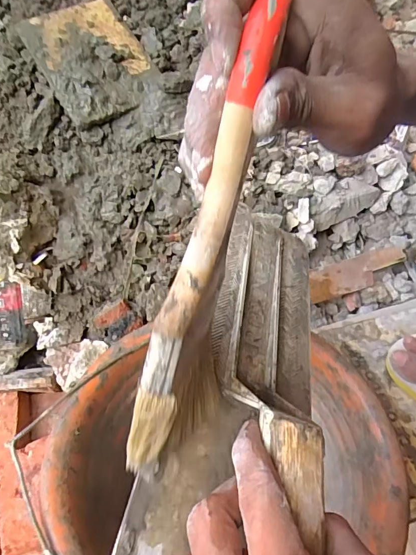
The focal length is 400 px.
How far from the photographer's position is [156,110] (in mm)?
552

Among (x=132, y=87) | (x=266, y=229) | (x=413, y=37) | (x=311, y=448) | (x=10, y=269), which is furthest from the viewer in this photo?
(x=413, y=37)

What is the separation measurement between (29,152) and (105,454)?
0.426m

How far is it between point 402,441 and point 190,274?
40.1 centimetres

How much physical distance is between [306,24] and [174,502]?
0.214 meters

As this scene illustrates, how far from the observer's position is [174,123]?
0.556 metres

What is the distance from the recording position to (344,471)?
0.322 meters

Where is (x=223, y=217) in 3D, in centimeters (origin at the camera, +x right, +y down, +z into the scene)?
(0.6, -2.4, 16.3)

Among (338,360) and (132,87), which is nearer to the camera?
(338,360)

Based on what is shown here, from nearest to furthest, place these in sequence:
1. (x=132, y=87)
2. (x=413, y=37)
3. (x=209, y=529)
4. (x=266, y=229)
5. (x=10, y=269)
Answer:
(x=209, y=529) < (x=266, y=229) < (x=10, y=269) < (x=132, y=87) < (x=413, y=37)

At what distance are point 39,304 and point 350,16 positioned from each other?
0.482 metres

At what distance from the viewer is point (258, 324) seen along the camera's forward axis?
10.73 inches

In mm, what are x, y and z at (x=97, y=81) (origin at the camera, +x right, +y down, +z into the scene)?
(-150, -268, 554)

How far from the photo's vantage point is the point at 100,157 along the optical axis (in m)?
0.581

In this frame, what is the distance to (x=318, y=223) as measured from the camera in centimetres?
58.5

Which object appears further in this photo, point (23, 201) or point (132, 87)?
point (132, 87)

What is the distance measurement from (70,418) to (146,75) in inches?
18.68

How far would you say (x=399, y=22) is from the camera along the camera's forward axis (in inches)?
25.74

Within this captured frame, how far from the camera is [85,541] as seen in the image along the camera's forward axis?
266 millimetres

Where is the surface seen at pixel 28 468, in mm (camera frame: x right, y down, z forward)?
(-195, 208, 448)

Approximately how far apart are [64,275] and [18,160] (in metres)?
0.167

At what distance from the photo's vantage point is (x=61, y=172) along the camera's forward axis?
1.863ft

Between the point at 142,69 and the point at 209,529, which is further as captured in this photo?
the point at 142,69
